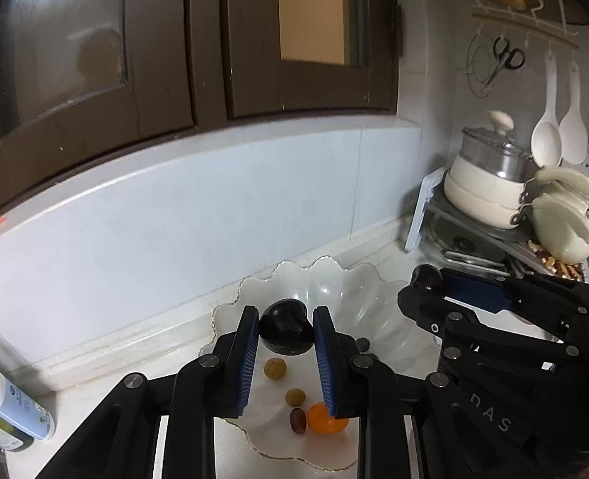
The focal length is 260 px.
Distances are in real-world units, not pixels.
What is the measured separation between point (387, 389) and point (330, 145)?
315 mm

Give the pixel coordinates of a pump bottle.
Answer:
(7, 398)

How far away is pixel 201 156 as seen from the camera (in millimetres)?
238

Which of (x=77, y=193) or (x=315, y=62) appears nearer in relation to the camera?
(x=77, y=193)

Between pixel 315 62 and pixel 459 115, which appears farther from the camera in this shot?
pixel 459 115

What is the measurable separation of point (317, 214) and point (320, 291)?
4.47 inches

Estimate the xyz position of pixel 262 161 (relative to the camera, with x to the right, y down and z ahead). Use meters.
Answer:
(-0.036, -0.090, 0.281)

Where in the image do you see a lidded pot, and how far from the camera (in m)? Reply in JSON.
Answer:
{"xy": [491, 170], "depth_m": 0.310}

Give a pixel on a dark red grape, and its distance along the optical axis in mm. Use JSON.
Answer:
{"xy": [298, 420], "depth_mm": 223}

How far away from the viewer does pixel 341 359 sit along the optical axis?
81 mm

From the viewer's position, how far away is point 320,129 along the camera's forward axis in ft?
1.04

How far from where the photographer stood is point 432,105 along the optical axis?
41.3cm

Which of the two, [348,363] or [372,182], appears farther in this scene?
[372,182]

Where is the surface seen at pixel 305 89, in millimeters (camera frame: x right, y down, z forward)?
(17, -223, 333)

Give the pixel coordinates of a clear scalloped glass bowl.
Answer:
(342, 286)

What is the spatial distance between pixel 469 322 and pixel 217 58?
347 mm

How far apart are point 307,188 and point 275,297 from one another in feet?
0.52

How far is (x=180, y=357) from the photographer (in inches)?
12.06

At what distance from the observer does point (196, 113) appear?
10.64 inches

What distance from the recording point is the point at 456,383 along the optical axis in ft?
0.21

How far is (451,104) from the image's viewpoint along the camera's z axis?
0.45m

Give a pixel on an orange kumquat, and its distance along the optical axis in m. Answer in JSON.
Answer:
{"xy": [324, 419], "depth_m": 0.206}

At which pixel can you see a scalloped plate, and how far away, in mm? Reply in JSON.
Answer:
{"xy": [288, 448], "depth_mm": 181}
